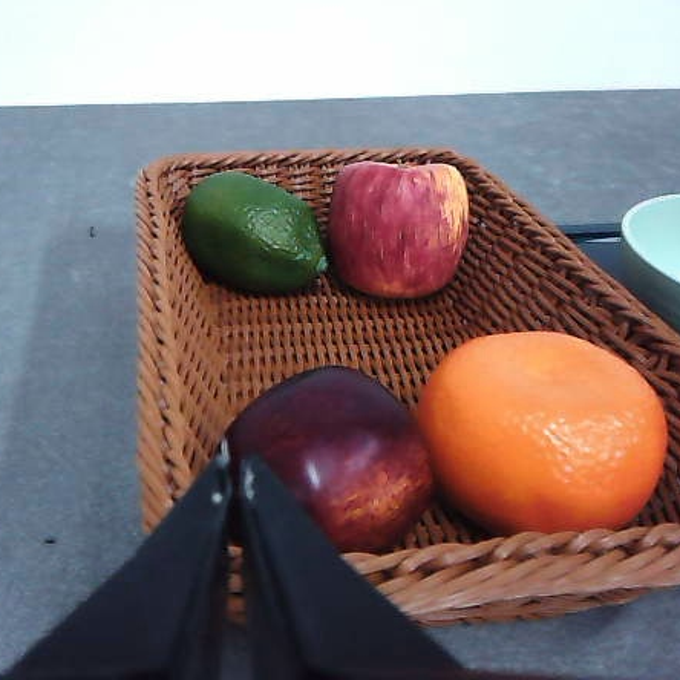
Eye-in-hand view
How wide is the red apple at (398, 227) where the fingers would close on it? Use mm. 68 mm
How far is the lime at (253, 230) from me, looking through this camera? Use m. 0.344 m
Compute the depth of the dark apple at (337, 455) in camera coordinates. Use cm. 19.6 cm
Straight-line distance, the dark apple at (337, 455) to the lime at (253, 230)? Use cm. 17.0 cm
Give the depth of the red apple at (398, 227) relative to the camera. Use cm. 33.0 cm
